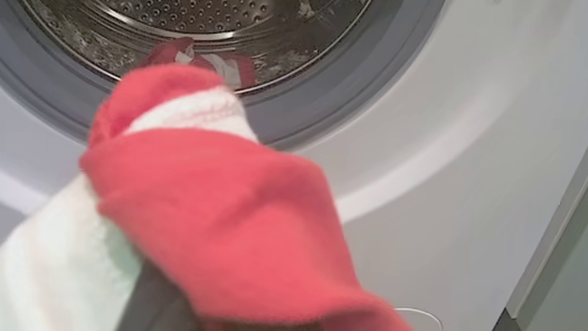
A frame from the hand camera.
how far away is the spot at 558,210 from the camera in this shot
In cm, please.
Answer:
52.5 cm
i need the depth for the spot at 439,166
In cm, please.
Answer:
43.7 cm
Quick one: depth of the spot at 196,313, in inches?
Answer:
3.0 in
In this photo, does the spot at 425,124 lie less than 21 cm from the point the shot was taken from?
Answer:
no
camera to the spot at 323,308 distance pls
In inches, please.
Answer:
3.1 in
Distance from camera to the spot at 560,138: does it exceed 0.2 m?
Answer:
yes
